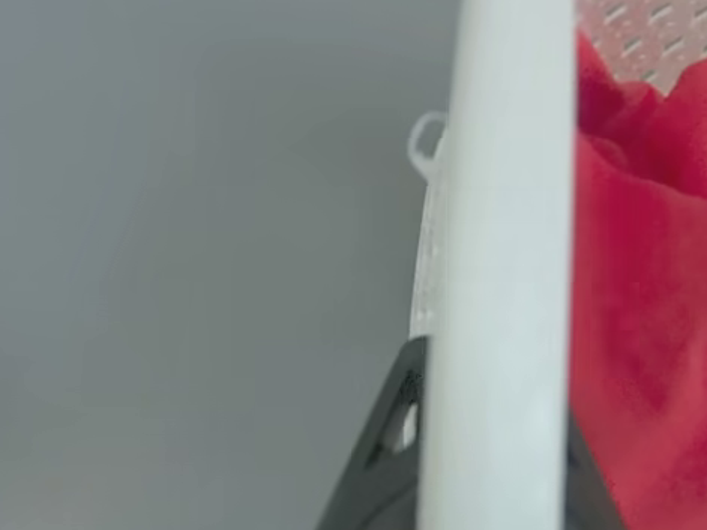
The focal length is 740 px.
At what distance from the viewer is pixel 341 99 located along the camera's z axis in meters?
0.272

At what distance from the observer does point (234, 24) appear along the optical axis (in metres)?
0.279

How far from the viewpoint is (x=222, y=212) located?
0.265m

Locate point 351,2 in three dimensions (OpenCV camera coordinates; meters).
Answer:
(0.000, -0.096, 0.277)

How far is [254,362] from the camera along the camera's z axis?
255 millimetres

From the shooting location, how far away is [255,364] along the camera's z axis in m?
0.255

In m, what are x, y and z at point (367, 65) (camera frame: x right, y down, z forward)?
(0.005, -0.072, 0.272)

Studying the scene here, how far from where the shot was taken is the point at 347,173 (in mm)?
271

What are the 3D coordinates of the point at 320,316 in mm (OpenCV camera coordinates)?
(-11, 18, 262)

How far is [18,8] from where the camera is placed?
311 millimetres

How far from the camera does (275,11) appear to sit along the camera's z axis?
0.915 feet

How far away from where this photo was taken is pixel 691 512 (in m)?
0.110
